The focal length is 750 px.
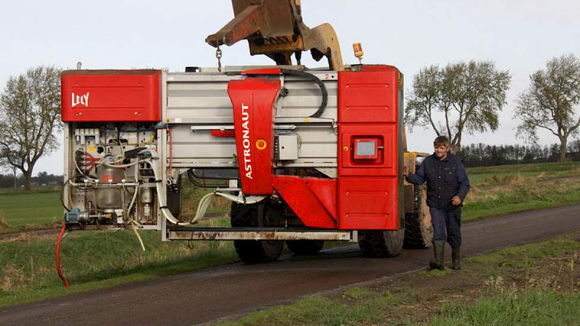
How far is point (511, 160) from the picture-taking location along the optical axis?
2854 inches

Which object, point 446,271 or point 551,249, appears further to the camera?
point 551,249

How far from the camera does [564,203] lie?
2553 centimetres

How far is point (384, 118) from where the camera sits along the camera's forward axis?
9.98 m

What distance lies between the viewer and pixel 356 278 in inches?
393

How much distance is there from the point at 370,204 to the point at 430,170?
1.06 metres

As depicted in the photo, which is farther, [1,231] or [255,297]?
[1,231]

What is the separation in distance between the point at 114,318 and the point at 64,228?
10.2 ft

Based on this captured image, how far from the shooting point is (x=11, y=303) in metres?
9.25

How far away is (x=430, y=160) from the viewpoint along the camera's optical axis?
1051 cm

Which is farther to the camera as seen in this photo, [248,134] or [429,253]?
[429,253]

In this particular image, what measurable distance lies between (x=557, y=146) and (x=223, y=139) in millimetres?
72550

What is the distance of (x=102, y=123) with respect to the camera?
1048cm

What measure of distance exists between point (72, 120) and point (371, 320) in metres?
5.34

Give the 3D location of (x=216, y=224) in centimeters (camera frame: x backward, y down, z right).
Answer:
(-1900, 157, -187)

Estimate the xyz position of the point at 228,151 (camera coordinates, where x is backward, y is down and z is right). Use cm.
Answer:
(-1027, -16, -85)

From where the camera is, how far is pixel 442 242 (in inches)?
405

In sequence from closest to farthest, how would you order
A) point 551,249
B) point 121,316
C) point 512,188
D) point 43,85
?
point 121,316, point 551,249, point 512,188, point 43,85

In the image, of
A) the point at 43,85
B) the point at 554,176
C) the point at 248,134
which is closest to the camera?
the point at 248,134

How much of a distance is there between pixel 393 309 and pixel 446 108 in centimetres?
6595

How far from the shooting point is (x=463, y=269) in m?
10.3

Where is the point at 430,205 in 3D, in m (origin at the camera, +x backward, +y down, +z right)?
(-10.48, 0.60, 1.96)

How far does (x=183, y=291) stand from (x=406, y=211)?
4045 millimetres
